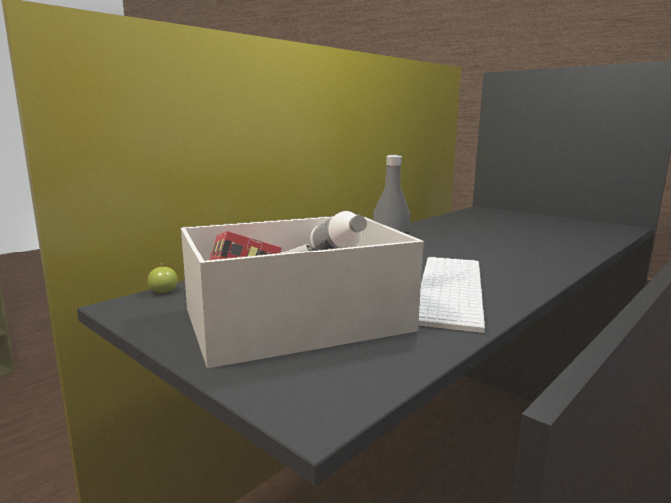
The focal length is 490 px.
The distance from the camera to the spot at (290, 475) exceeds that to the bottle at (339, 231) by 0.8 metres.
The camera is separated from the keyboard at (451, 295) by 1.0 metres.
The estimated distance from the spot at (475, 210) to the keyboard at (451, 295) is 1.2 metres.
The spot at (462, 269) lies at roughly 1.2 metres from the camera.
The image puts the spot at (435, 434) at a depth of 2.0 metres.
Comparing the spot at (427, 306) and the spot at (198, 411), the more distant object is the spot at (198, 411).
